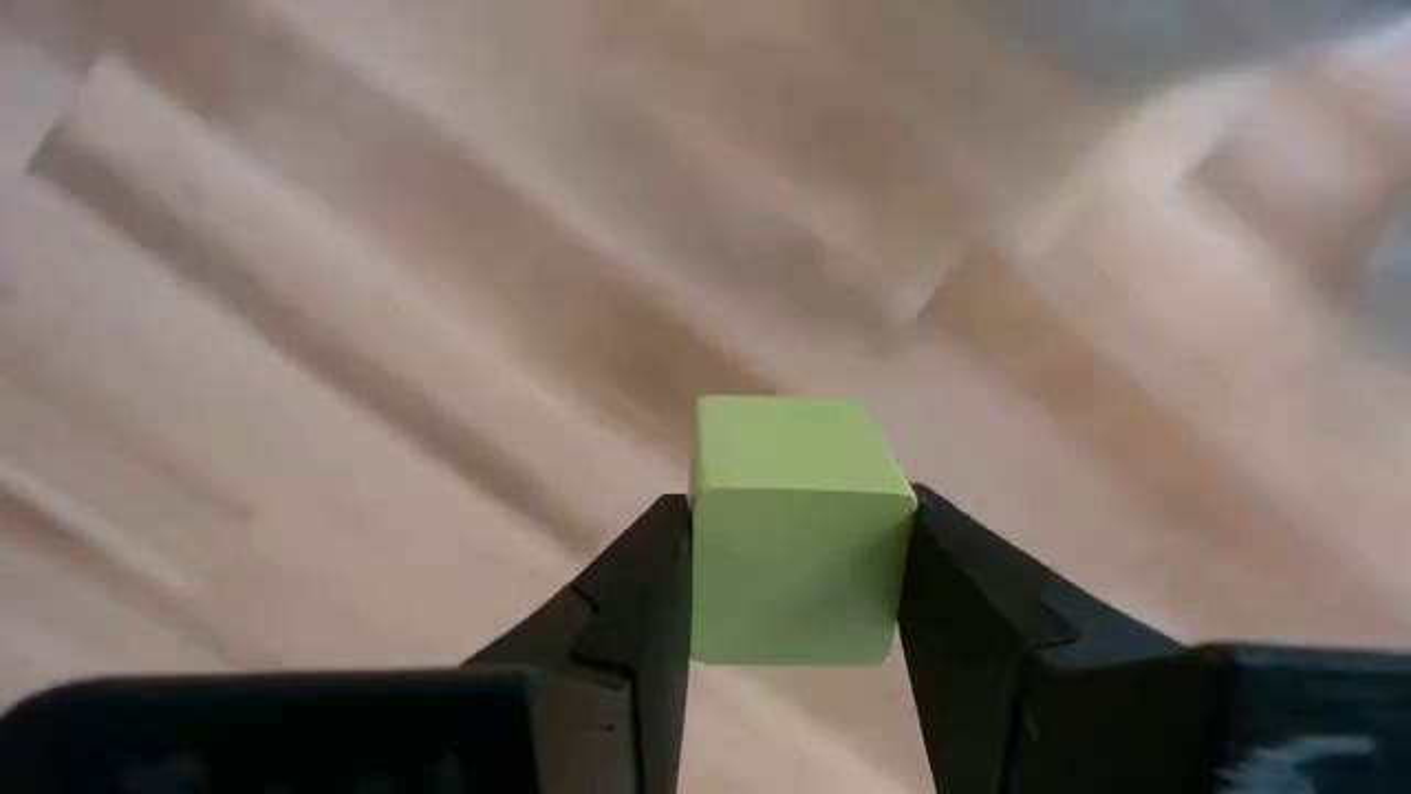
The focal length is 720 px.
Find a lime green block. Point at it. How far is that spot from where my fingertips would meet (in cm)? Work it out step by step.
Where the fingertips would meet: pixel (788, 520), depth ~ 10.9 cm
Lime green block: pixel (801, 492), depth ~ 9.2 cm
Ahead = object depth - fingertip depth = 9.2 - 10.9 = -1.7 cm
Right of the fingertips ~ 0.0 cm
Down from the fingertips ~ -0.6 cm
Straight-line distance = sqrt(ahead**2 + right**2 + down**2) = sqrt((-1.7)**2 + 0.0**2 + (-0.6)**2) = 1.8 cm
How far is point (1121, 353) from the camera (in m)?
0.244
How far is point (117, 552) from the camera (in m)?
0.235
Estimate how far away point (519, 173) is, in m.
0.228
